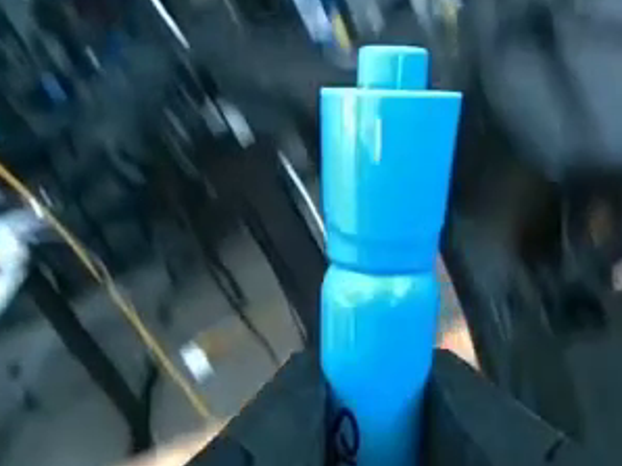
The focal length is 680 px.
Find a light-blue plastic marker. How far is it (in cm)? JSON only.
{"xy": [387, 120], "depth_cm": 9.3}
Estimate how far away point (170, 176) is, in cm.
312.1
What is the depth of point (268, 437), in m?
0.074
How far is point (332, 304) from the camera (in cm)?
10.1
